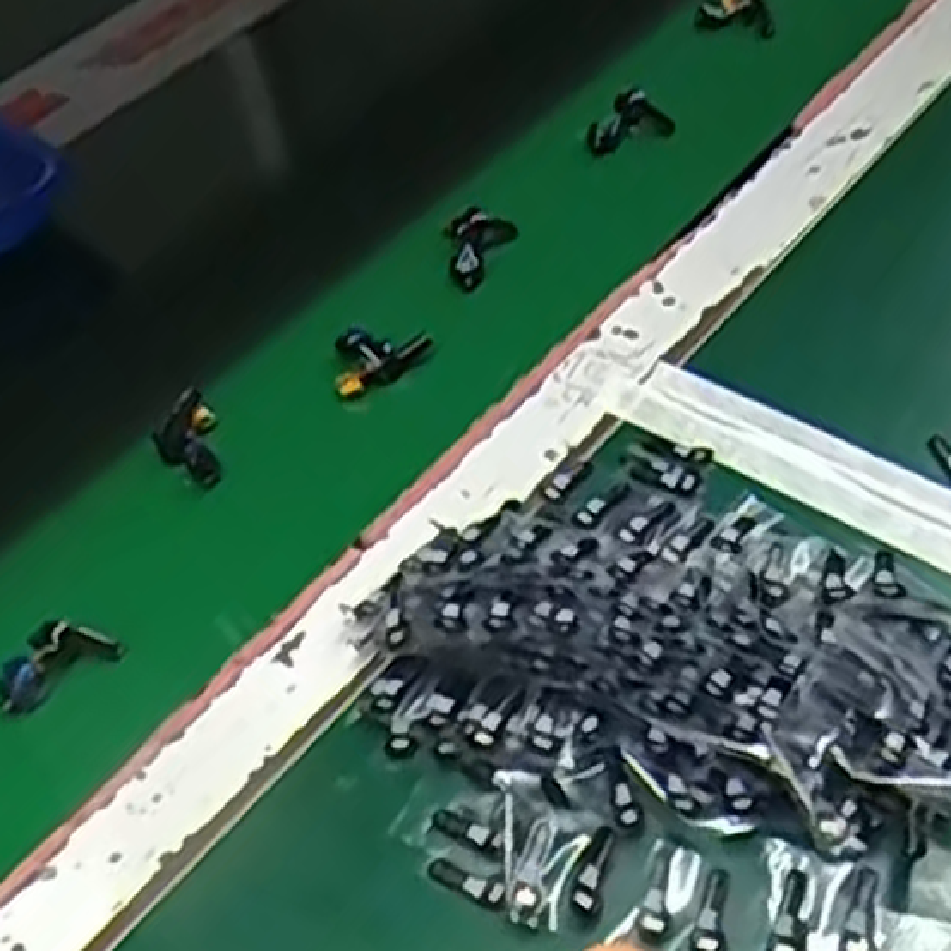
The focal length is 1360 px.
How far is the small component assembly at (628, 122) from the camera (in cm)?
64.7
